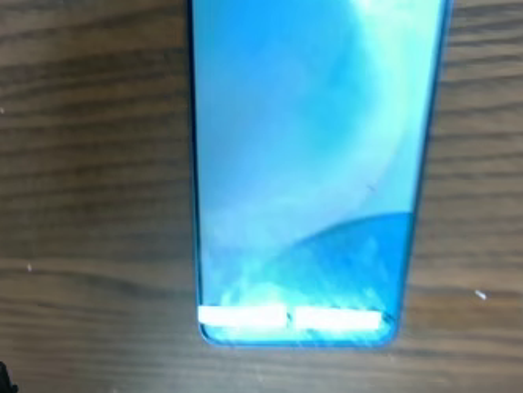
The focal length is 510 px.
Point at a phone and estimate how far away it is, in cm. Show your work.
Location: (318, 0)
Edge pixels: (192, 136), (426, 136)
Apparent size = 426 - 192 = 234 px
True size ~ 7.3 cm
Depth = focal length * true size / apparent size = 510 * 7.3 / 234 = 15.9 cm
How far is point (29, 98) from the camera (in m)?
0.163
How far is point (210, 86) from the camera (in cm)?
15.5
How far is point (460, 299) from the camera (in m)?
0.198
